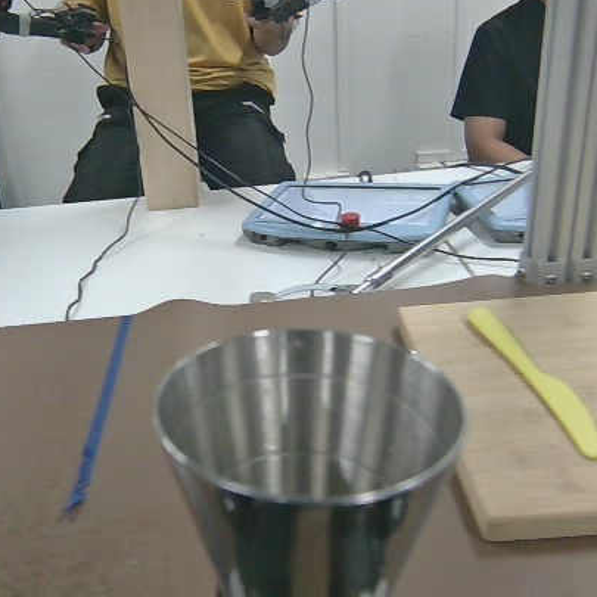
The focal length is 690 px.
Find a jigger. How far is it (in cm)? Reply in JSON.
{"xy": [313, 442], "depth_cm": 14.1}
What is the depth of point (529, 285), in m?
0.570
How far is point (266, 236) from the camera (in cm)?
88.7
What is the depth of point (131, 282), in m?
0.822
